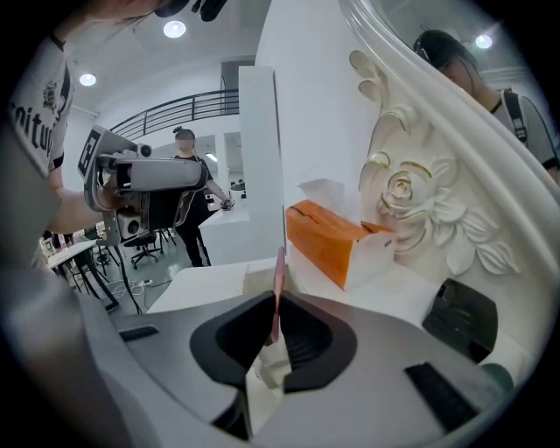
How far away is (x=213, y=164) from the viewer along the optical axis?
3.324 meters

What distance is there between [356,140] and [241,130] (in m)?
0.786

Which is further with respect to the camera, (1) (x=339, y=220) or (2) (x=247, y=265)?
(2) (x=247, y=265)

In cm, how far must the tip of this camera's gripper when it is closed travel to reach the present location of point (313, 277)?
6.1

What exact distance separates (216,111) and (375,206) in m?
4.067

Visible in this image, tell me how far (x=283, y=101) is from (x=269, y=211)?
26.86 inches

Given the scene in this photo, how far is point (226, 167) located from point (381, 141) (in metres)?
3.330

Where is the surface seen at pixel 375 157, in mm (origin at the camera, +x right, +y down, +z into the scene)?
(133, -89, 149)

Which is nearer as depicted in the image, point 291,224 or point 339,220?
point 339,220

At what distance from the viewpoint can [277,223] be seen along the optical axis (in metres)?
0.946

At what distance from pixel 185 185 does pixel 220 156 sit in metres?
3.374

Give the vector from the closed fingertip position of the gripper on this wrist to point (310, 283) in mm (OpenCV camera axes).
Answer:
(41, 15, 31)

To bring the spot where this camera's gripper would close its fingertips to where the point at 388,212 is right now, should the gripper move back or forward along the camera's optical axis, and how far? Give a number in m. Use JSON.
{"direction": "forward", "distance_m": 0.032}

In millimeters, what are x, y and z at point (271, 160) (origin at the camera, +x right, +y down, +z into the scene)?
(-53, -401, 811)

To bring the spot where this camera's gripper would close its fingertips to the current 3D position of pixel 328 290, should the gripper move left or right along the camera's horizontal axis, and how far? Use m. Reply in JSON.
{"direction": "right", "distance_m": 0.058}

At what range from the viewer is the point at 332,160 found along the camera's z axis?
290 millimetres

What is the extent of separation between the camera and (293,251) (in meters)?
0.205

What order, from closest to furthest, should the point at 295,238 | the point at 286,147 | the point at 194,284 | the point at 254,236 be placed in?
the point at 295,238 → the point at 194,284 → the point at 286,147 → the point at 254,236

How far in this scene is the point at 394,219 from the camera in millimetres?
135

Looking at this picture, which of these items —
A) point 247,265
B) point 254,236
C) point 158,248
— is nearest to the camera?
point 247,265

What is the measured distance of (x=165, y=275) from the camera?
5.739ft

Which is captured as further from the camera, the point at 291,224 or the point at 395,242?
the point at 291,224

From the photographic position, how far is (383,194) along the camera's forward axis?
0.450 ft

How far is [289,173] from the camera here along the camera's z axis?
692 millimetres

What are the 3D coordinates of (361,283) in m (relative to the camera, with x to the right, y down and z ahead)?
(0.087, 0.066, 0.120)

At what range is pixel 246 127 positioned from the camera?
2.380ft

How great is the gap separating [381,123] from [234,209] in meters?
1.347
